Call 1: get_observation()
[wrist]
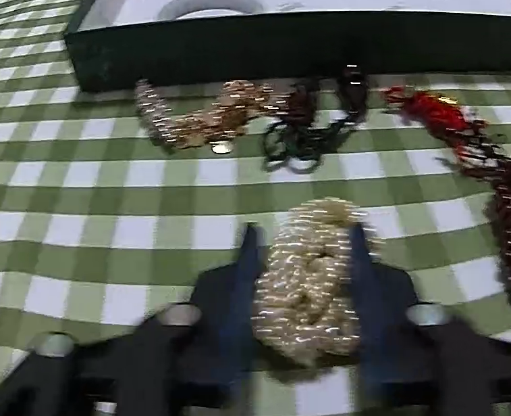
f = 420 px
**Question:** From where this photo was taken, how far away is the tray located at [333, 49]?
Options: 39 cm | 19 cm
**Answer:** 19 cm

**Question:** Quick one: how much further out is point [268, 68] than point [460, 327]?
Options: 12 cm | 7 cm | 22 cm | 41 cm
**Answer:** 12 cm

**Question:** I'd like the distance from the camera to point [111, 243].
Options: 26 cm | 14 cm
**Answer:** 14 cm

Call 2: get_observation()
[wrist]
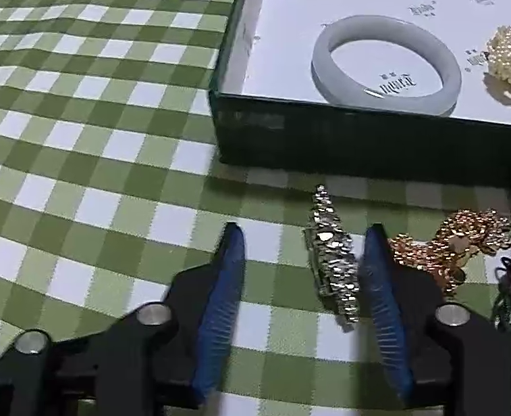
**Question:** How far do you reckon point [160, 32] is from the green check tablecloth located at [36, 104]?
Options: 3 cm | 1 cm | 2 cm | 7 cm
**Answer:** 7 cm

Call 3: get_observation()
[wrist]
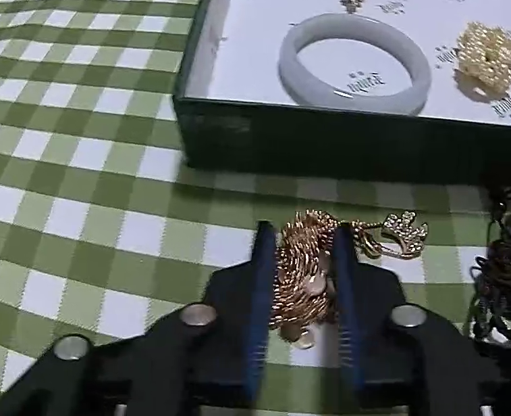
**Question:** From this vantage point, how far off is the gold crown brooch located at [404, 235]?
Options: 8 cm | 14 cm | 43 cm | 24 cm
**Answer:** 14 cm

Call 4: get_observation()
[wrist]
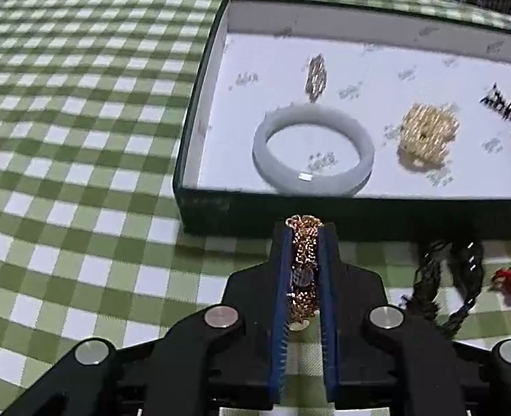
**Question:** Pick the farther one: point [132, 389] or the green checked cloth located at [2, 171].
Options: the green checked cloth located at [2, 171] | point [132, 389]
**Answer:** the green checked cloth located at [2, 171]

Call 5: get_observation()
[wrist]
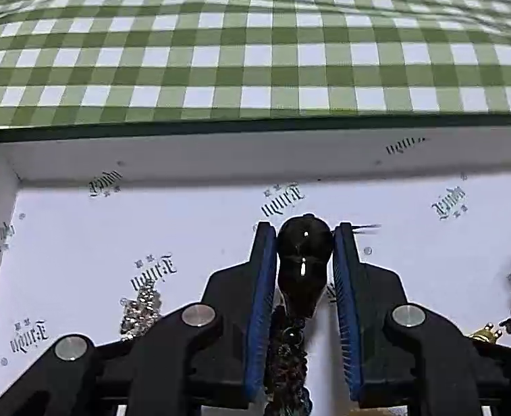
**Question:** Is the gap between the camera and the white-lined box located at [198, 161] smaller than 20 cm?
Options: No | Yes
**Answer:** Yes

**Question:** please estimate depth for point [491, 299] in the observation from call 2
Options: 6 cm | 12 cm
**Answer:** 12 cm

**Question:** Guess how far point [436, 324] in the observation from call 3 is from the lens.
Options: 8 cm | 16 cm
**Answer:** 8 cm

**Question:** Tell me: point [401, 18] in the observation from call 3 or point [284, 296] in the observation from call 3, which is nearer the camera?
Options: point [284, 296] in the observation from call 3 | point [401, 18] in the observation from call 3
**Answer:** point [284, 296] in the observation from call 3

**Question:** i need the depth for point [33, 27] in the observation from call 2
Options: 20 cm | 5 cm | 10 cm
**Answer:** 20 cm

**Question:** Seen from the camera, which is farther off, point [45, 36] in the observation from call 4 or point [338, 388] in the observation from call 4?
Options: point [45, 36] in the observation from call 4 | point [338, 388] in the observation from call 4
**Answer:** point [45, 36] in the observation from call 4

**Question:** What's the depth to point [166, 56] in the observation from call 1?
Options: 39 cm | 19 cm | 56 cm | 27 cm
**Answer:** 19 cm

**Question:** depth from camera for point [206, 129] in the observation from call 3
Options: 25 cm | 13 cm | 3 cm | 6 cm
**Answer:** 13 cm

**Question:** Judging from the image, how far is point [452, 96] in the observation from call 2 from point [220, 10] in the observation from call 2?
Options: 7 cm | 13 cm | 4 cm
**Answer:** 13 cm

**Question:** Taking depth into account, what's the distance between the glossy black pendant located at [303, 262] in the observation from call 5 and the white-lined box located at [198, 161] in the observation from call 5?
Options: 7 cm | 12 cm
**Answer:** 7 cm

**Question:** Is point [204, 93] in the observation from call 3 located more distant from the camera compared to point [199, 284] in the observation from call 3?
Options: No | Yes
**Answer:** Yes

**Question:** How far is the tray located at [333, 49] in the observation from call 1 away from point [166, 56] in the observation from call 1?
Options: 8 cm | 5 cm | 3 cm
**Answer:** 8 cm

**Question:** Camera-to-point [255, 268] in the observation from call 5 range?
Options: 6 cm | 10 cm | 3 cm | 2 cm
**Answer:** 10 cm

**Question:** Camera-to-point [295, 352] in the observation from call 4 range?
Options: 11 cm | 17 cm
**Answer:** 17 cm

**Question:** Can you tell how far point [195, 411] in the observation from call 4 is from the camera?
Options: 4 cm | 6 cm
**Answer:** 6 cm

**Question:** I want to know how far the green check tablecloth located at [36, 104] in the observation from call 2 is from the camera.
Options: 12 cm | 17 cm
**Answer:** 17 cm

